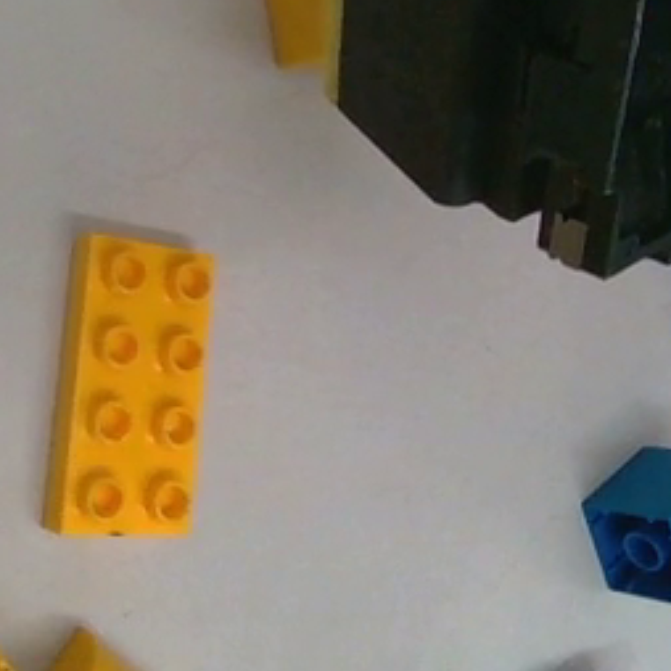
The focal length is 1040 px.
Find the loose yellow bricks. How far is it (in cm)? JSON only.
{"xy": [130, 381], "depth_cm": 22.5}
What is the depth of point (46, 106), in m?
0.228
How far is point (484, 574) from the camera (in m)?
0.297
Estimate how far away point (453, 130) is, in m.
0.191
